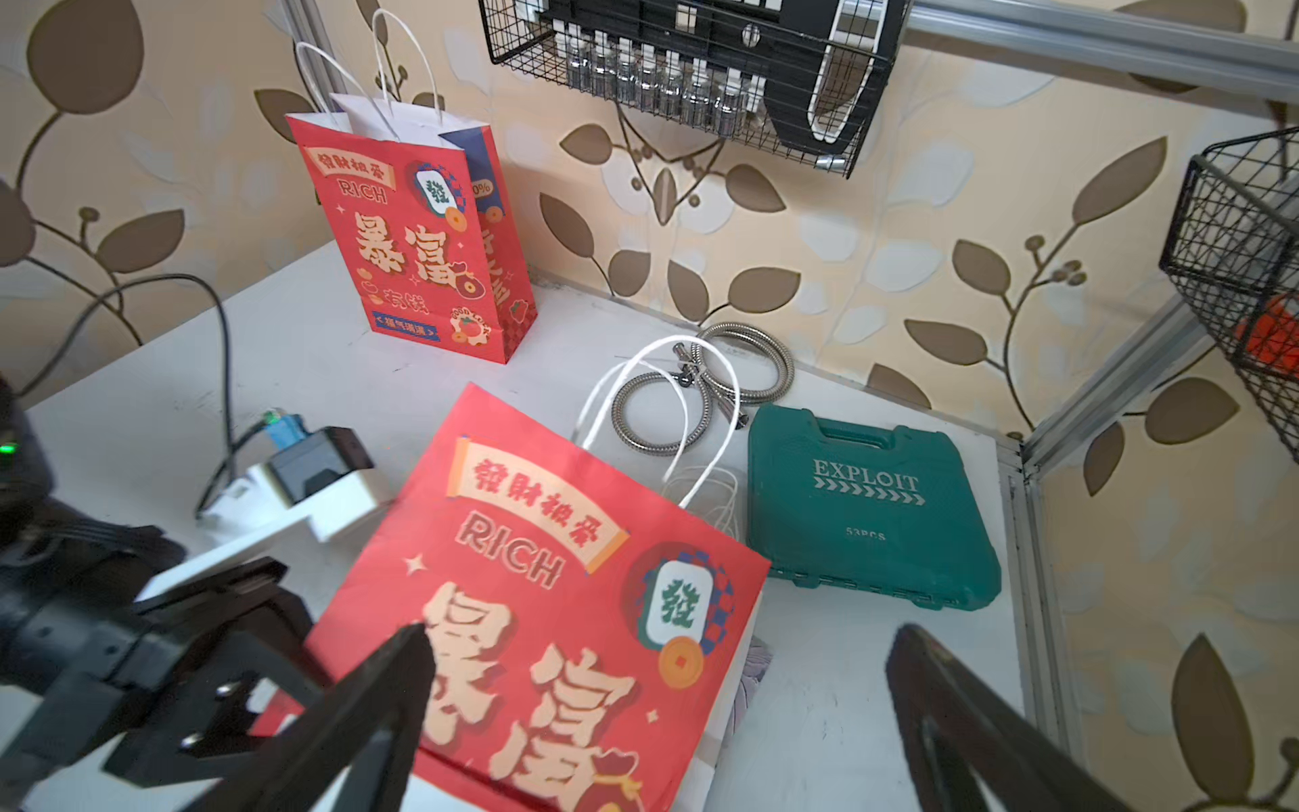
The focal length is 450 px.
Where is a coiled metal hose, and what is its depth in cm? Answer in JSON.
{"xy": [714, 390], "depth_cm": 61.2}
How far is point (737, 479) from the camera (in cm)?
54.0
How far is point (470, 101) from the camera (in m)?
0.63
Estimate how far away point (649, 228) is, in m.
0.67
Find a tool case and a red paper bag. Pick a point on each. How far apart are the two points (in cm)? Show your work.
Tool case: pixel (863, 511), depth ~ 47.8 cm
Red paper bag: pixel (579, 596), depth ~ 25.9 cm
Gap in the image plane ~ 25.9 cm
Depth gap = 47.8 - 25.9 = 21.9 cm
Total distance = sqrt(gap in the image plane**2 + depth gap**2) = sqrt(25.9**2 + 21.9**2) = 33.9 cm
